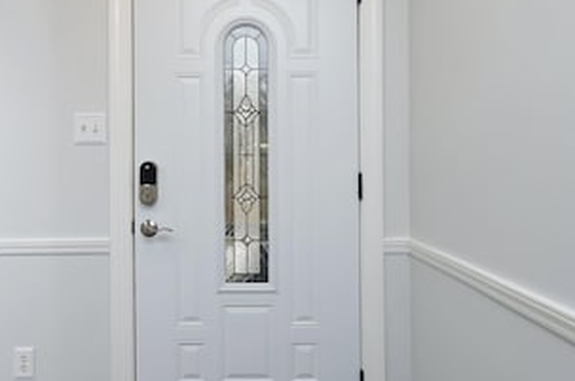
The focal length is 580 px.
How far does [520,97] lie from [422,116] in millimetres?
853

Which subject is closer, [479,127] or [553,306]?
[553,306]

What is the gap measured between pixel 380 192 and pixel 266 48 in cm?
75

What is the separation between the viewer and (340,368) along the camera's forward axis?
7.88ft

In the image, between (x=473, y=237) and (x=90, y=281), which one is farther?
(x=90, y=281)

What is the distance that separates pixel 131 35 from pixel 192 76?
0.98 feet

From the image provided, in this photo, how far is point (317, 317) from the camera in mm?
2403

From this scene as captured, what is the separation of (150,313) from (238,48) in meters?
1.15

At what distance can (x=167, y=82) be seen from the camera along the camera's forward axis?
235cm

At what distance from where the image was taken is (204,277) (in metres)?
2.39

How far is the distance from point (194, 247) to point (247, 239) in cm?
22

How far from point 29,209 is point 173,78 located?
2.62 ft

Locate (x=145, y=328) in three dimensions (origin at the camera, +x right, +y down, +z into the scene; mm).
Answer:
(-587, 566, 2372)

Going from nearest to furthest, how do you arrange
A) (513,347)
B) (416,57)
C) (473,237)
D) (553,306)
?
(553,306), (513,347), (473,237), (416,57)

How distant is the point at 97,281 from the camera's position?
7.74 feet

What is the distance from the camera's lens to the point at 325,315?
7.88 ft

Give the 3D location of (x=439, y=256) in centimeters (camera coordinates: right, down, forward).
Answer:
(50, 22, 197)

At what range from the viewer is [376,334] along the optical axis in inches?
93.7

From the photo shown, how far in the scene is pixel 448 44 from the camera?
188 cm

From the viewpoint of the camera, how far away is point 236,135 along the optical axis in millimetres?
2398

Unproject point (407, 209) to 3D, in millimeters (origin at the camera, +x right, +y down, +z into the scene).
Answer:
(481, 75, 2388)

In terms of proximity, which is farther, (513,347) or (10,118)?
(10,118)

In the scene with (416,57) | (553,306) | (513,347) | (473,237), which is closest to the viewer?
(553,306)
